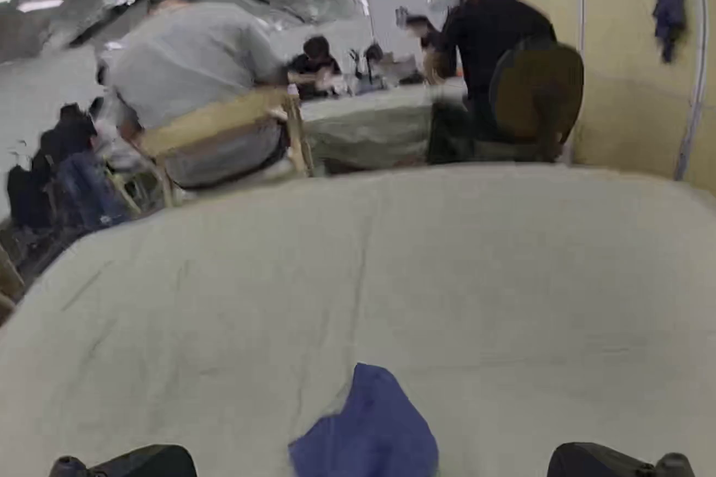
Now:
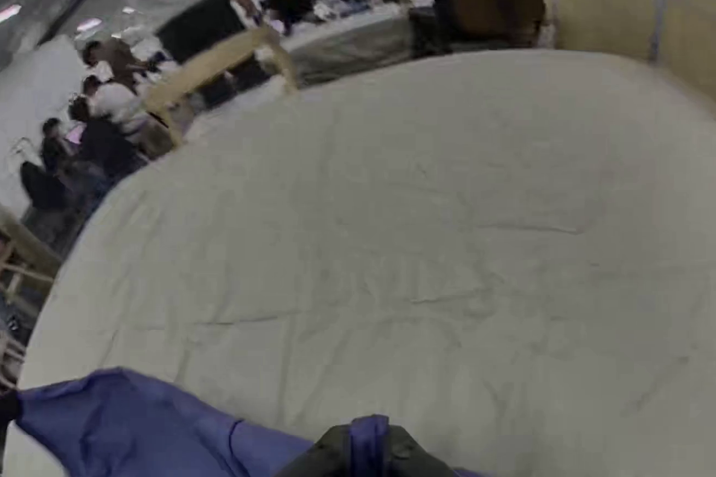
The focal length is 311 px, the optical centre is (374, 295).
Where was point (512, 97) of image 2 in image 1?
[602, 255]
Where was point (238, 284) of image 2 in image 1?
out of view
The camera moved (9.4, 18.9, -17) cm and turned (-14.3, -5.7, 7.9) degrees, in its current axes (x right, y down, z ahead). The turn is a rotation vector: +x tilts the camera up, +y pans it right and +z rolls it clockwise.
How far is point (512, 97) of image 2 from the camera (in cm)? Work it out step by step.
In image 1: (602, 255)
Lens distortion: too large to triangulate
Depth by eye ≈ 49.1 cm
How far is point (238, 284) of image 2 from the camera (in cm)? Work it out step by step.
In image 1: out of view, so can't triangulate
Depth by eye ≈ 39.0 cm
